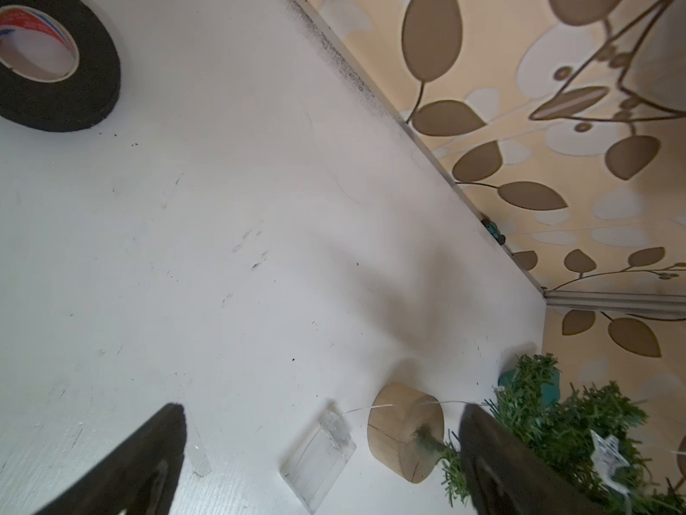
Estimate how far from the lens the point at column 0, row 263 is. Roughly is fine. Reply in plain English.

Relative to the camera, the point at column 0, row 263 sits at a depth of 17 cm.

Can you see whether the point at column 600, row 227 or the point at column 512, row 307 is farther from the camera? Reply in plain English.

Comparing how far the point at column 600, row 227 and the point at column 512, row 307 are from the camera, the farther is the point at column 512, row 307.

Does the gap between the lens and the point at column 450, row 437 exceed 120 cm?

No.

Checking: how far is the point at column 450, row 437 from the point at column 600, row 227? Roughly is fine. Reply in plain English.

A straight line from the point at column 450, row 437 to the point at column 600, row 227 would be 45 cm long.

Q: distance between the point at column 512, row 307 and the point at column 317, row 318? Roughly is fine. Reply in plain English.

The point at column 512, row 307 and the point at column 317, row 318 are 53 cm apart.

